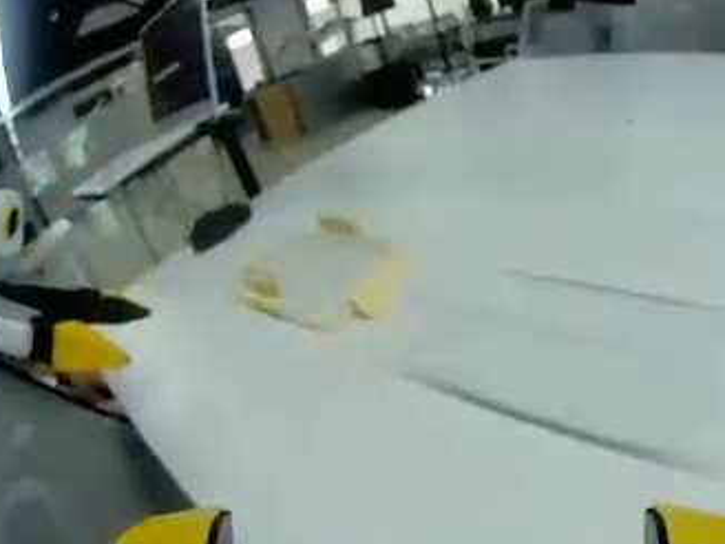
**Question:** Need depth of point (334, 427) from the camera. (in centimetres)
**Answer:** About 26.2 cm.

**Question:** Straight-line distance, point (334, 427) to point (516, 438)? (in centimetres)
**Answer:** About 10.5 cm.

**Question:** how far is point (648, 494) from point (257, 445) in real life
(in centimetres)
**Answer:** About 22.0 cm.

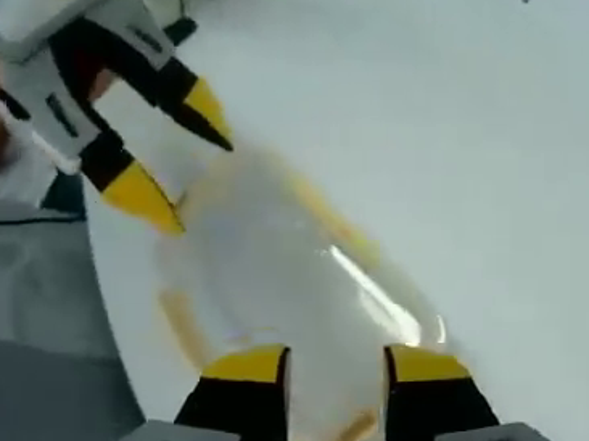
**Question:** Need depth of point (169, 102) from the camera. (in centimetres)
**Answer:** About 18.8 cm.

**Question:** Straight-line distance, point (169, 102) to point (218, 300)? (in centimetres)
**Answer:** About 16.0 cm.

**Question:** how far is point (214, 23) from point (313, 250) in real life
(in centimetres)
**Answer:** About 45.2 cm.

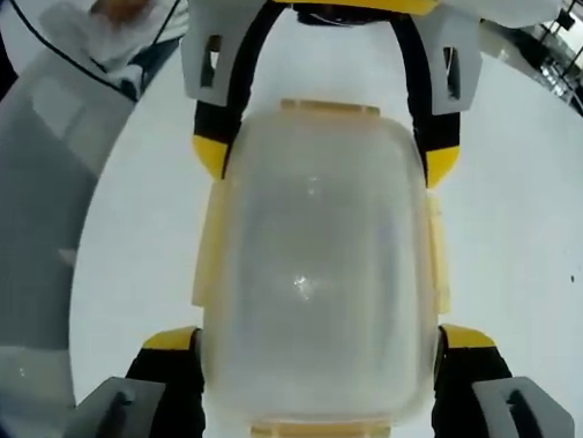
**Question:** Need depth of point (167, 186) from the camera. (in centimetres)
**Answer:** About 20.6 cm.

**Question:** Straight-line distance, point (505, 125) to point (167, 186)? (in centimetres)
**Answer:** About 44.1 cm.

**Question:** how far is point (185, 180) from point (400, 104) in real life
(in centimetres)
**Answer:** About 24.2 cm.

